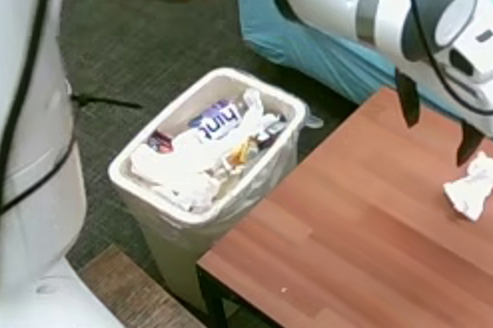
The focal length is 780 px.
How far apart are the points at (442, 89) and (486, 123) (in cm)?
6.6
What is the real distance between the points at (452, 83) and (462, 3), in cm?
15.5
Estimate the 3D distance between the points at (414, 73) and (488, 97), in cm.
12.6
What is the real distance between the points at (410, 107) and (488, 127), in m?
0.150
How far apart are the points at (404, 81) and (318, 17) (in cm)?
24.0
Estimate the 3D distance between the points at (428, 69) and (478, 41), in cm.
9.6
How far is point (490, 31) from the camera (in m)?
0.776
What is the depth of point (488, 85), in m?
0.772
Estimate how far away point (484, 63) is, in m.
0.756
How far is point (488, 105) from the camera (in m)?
0.784
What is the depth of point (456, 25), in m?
0.698
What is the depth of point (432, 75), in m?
0.853
